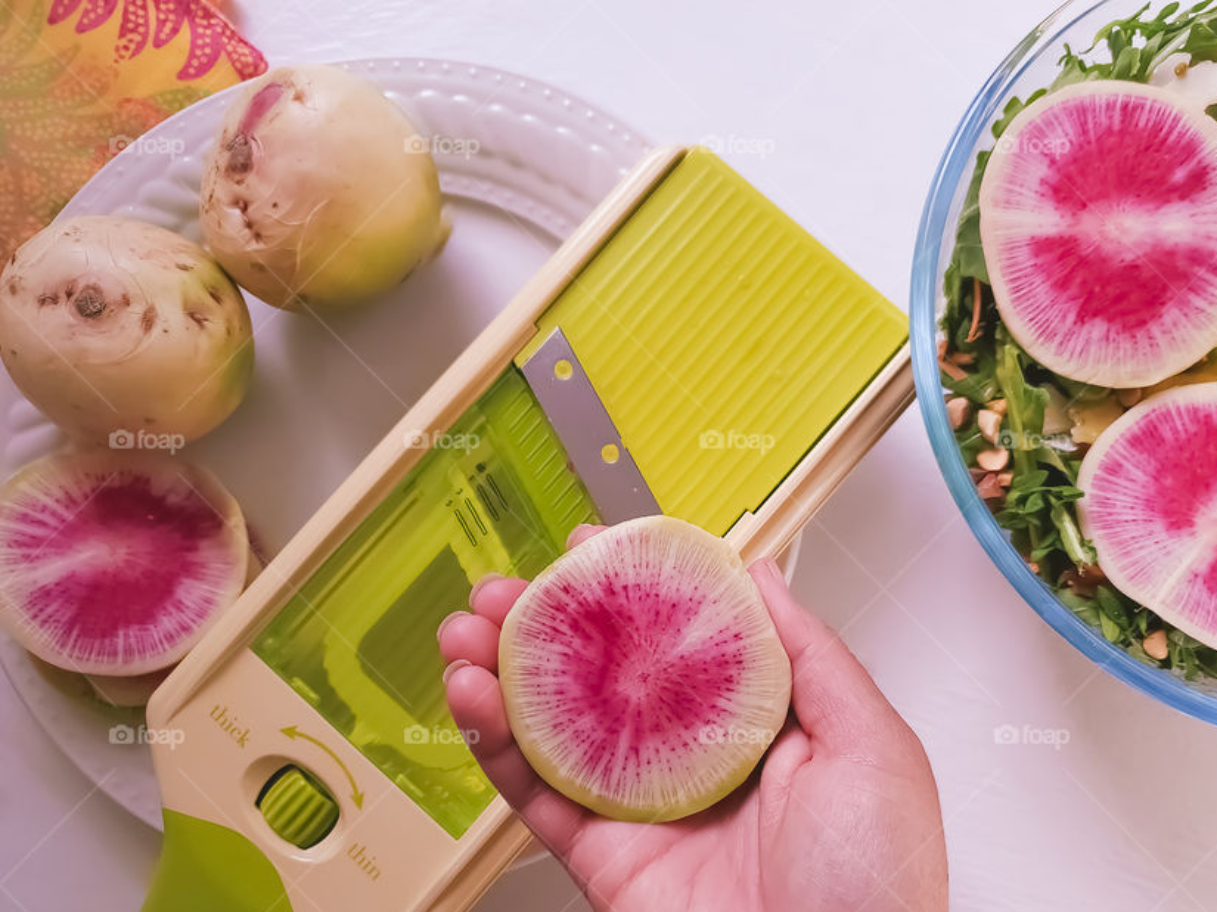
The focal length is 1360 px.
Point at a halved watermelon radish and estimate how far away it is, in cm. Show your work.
Position in the image: (1118, 232)
Opposite edges: (1095, 81), (1145, 385)
Apparent size = sqrt((1145 - 1095)^2 + (385 - 81)^2) = 308 px
Actual size ≈ 7.7 cm
Depth = focal length * actual size / apparent size = 1360 * 7.7 / 308 = 34.0 cm
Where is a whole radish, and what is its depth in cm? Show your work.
Position in the image: (319, 191)
Opposite edges: (236, 102), (401, 279)
Apparent size = sqrt((401 - 236)^2 + (279 - 102)^2) = 242 px
Actual size ≈ 6.5 cm
Depth = focal length * actual size / apparent size = 1360 * 6.5 / 242 = 36.5 cm
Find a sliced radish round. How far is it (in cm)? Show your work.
Position in the image: (643, 670)
Opposite edges: (640, 821), (652, 517)
Apparent size = sqrt((652 - 640)^2 + (821 - 517)^2) = 304 px
Actual size ≈ 7.6 cm
Depth = focal length * actual size / apparent size = 1360 * 7.6 / 304 = 34.0 cm
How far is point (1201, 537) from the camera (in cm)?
34.1
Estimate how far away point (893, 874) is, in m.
0.330
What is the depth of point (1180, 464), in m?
0.339
